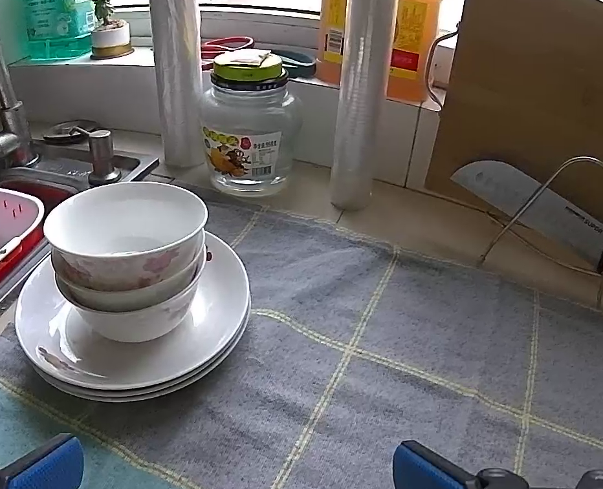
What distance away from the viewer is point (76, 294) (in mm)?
285

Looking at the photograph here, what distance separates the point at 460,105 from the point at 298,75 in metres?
0.209

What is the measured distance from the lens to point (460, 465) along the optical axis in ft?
0.972

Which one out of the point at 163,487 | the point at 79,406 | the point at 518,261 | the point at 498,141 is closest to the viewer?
the point at 163,487

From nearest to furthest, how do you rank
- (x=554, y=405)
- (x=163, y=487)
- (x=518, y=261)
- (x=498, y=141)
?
1. (x=163, y=487)
2. (x=554, y=405)
3. (x=498, y=141)
4. (x=518, y=261)

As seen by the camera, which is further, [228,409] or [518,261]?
[518,261]

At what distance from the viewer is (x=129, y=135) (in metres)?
0.665

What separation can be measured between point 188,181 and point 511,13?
406 mm

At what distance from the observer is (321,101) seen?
0.562 meters

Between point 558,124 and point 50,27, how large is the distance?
708 mm

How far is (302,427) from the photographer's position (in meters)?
0.311

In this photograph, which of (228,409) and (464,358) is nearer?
(228,409)

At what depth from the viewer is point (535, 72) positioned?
411mm

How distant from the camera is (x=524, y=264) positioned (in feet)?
1.599

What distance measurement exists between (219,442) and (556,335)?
12.73 inches

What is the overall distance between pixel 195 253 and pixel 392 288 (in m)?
0.203

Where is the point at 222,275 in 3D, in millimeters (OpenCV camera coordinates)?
(-62, 24, 380)

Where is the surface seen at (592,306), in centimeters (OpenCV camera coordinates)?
(31.3, 5.2, 44.6)

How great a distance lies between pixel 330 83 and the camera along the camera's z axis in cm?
56.2

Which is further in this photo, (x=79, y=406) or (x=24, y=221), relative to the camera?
(x=24, y=221)

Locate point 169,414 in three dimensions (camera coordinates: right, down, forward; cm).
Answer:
(-8.8, 11.4, 30.1)

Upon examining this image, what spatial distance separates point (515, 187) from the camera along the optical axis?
0.441 meters

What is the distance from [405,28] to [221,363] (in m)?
0.401
